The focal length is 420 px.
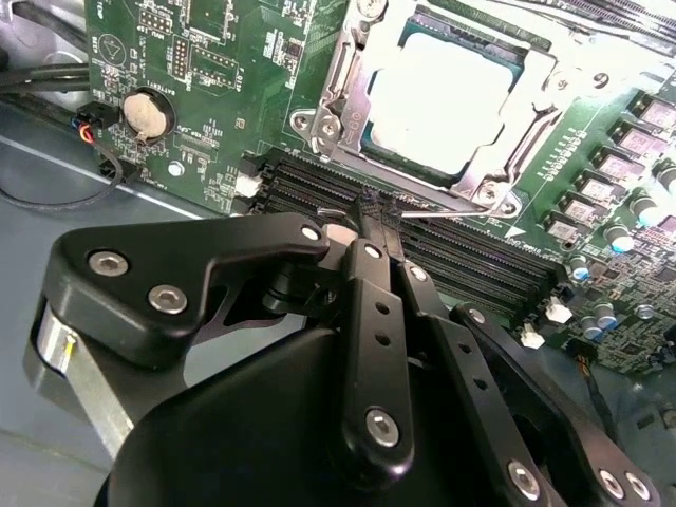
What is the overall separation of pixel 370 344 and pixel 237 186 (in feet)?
0.393

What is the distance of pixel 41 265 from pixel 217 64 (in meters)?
0.105

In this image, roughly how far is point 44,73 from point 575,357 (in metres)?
0.295

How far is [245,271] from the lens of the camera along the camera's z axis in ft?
0.313

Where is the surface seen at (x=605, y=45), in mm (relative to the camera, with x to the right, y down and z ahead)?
(87, -67, 134)

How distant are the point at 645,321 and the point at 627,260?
1.54 inches

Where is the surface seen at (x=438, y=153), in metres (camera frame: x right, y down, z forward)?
(0.040, -0.038, 0.161)

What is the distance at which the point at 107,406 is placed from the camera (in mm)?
64

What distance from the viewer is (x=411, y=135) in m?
0.159

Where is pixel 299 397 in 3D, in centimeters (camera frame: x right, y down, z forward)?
(-0.6, 2.4, 7.0)

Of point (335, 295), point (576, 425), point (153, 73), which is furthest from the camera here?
point (153, 73)

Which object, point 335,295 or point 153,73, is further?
point 153,73

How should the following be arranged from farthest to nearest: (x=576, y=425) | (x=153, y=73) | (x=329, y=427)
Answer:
(x=153, y=73)
(x=576, y=425)
(x=329, y=427)

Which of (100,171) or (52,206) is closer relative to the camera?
(52,206)

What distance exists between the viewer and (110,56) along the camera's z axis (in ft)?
0.576

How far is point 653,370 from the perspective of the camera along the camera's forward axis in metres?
0.211

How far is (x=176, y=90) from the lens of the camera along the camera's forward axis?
178 millimetres

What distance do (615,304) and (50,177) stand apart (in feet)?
0.894

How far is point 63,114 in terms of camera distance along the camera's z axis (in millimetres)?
216

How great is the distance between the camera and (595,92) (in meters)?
0.143

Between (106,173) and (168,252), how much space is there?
0.498 ft

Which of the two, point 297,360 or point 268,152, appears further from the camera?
point 268,152

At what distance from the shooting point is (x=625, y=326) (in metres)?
0.200
